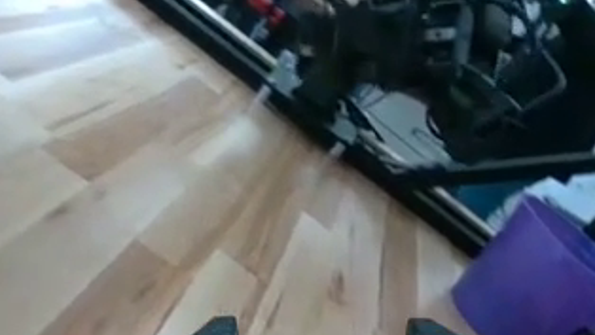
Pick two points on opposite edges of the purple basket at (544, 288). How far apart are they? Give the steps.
True size ≈ 11.5 cm
Edges: (487, 244), (584, 332)
Size in the image = √((584 − 487)² + (332 − 244)²) = 131 px
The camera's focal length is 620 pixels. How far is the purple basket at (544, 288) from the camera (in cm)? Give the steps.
Distance = focal length × true size ÷ size in the image = 620 × 11.5 ÷ 131 = 54.4 cm
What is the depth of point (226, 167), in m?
0.521
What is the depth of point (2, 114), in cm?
38.0
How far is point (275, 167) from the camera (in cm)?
58.9
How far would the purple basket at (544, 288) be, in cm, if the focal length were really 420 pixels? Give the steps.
Distance = focal length × true size ÷ size in the image = 420 × 11.5 ÷ 131 = 36.9 cm
